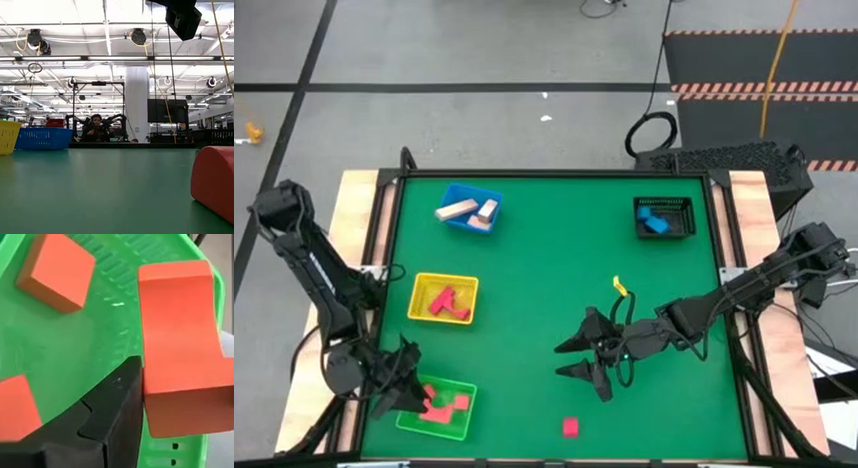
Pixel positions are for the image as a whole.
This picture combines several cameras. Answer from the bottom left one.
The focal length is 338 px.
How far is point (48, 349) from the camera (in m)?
0.165
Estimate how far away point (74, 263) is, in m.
0.172
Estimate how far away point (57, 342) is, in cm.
17.0
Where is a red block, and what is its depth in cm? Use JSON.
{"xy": [180, 335], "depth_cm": 11.8}
